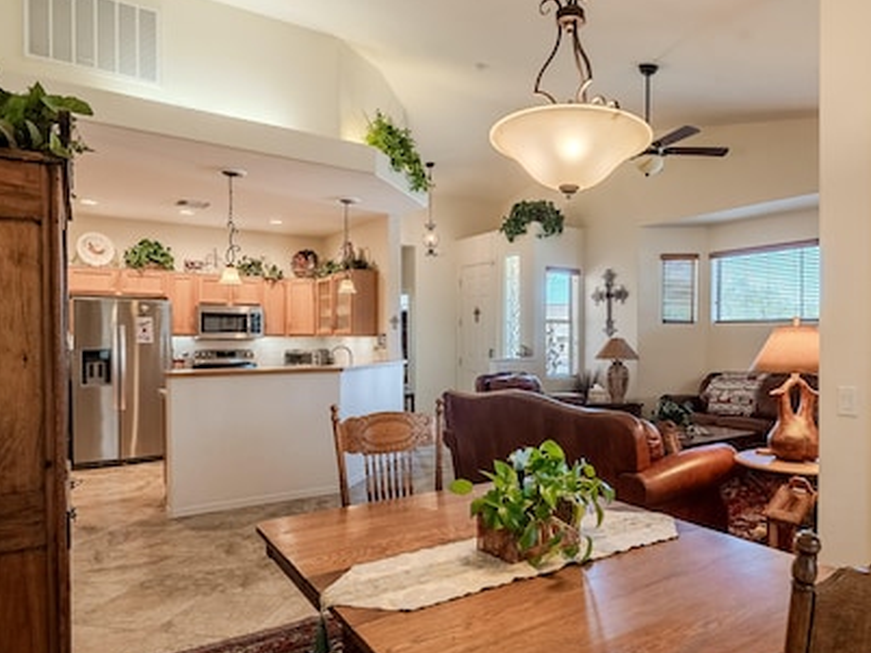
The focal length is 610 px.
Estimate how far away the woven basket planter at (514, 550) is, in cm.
159.3
